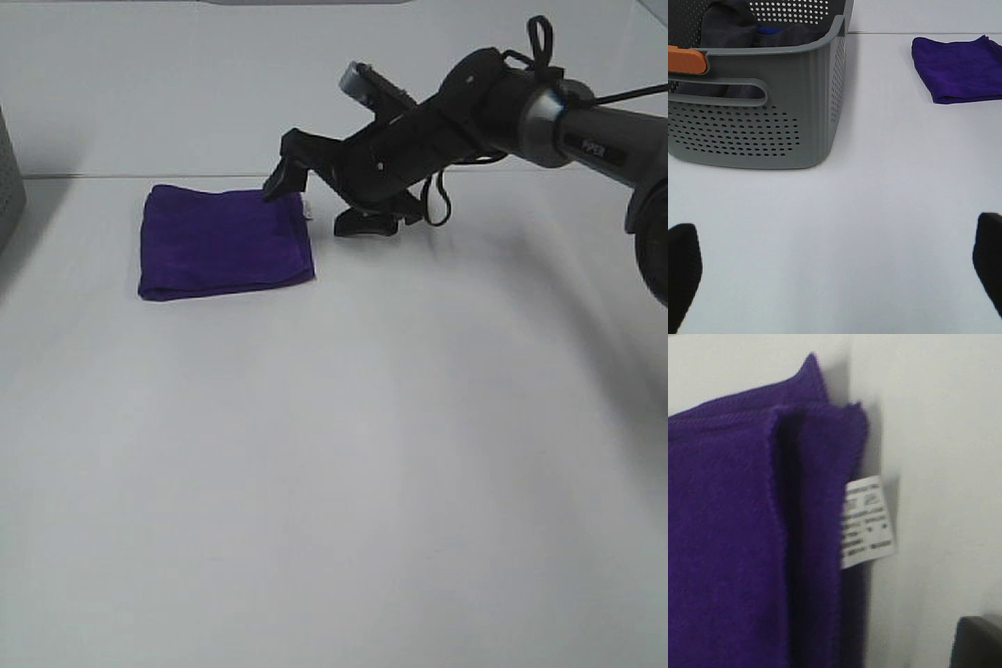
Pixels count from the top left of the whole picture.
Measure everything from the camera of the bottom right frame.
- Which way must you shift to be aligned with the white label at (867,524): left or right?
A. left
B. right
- B
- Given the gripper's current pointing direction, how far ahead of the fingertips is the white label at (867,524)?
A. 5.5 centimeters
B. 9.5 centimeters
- A
